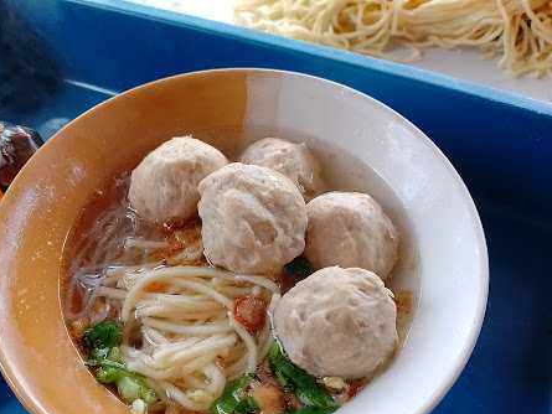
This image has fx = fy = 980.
please estimate depth for the meatball at (338, 322) About 0.342 meters
Judge whether point (263, 213) lies more than 0.7 meters away from the camera. No
How far apart are point (80, 201) and the meatball at (338, 322) in real space, point to point? About 0.130 meters
Of the two, point (80, 201) and point (390, 357), which is closest to the camera? Point (390, 357)
How far back from the lens is point (135, 324)? About 0.393 meters
